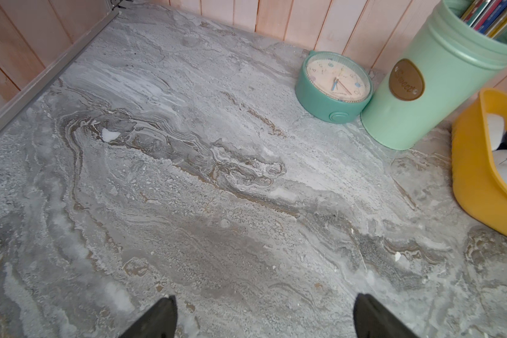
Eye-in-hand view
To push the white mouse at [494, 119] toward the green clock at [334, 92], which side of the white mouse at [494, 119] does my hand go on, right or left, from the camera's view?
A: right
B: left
A
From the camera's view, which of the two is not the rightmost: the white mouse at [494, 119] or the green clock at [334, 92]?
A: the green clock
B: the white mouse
A
